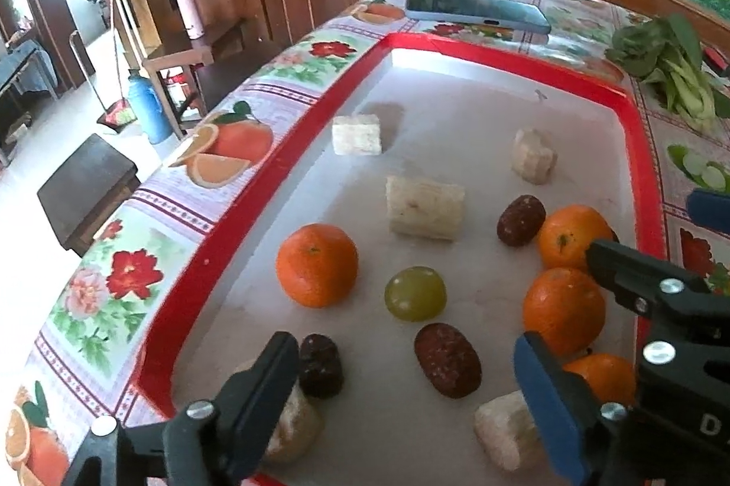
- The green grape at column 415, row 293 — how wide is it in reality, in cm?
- Probably around 2.5 cm.
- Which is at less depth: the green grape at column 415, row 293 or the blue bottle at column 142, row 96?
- That's the green grape.
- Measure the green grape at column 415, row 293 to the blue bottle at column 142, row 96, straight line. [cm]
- 166.8 cm or so.
